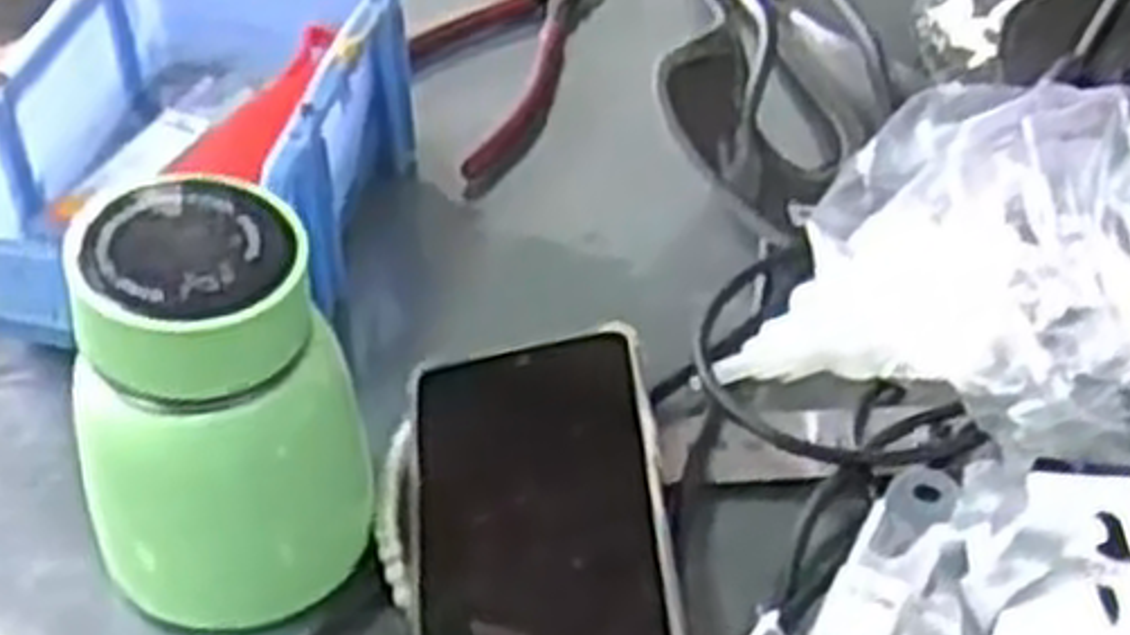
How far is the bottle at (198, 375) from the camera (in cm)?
49.7
